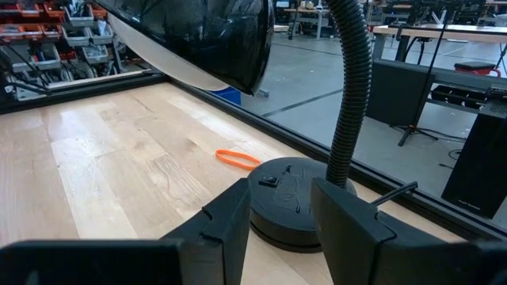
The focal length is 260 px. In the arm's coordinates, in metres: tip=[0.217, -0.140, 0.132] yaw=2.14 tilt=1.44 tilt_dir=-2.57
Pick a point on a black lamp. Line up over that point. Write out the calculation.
Black lamp: pixel (201, 39)
Where the gripper would land: below the picture
Offset right in the picture ~ -0.042 m
Offset up in the picture ~ 0.073 m
Picture right, in the arm's axes = (cos(yaw), sin(yaw)) = (cos(2.14), sin(2.14)) = (-0.539, 0.842)
Picture up, in the arm's axes = (-sin(yaw), cos(yaw)) = (-0.842, -0.539)
Move = offset right * picture right + offset up * picture up = -0.042 * (-0.539, 0.842) + 0.073 * (-0.842, -0.539) = (-0.039, -0.075) m
Goal = tip + move = (0.217, -0.140) + (-0.039, -0.075) = (0.178, -0.215) m
Length of the move = sqrt((-0.039)**2 + (-0.075)**2) = 0.085 m
Lined up before the move (within 0.02 m)? 0.085 >= 0.02, so no
